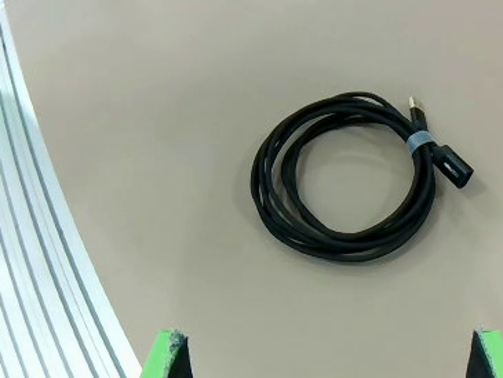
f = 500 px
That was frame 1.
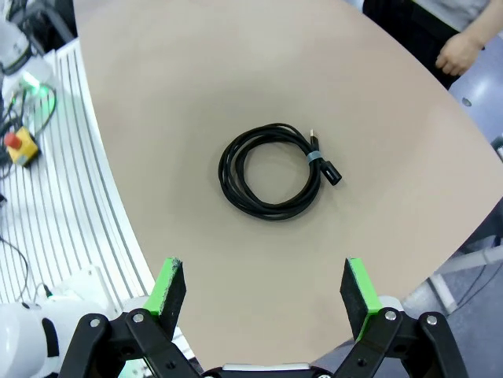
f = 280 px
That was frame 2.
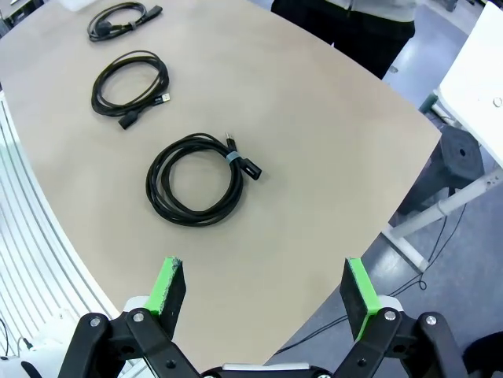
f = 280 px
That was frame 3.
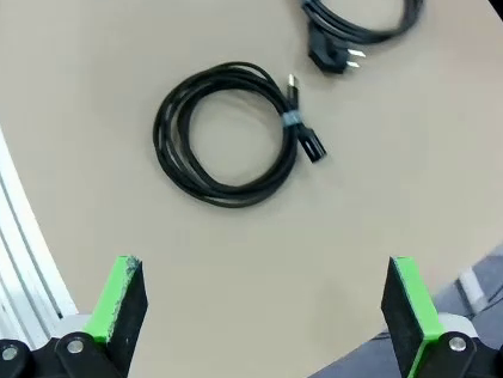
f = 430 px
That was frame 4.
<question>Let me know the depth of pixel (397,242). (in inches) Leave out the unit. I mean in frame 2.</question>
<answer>13.7</answer>
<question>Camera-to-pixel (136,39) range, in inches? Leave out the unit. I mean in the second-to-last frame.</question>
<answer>20.5</answer>
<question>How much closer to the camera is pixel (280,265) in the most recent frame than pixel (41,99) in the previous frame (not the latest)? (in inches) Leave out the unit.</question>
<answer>2.4</answer>
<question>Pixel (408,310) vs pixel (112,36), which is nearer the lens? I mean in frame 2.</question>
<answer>pixel (112,36)</answer>
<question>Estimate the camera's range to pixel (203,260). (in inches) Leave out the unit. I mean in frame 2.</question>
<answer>14.0</answer>
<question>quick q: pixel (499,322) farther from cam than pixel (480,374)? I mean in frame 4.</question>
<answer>Yes.</answer>
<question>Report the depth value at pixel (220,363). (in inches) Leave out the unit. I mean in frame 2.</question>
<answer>12.2</answer>
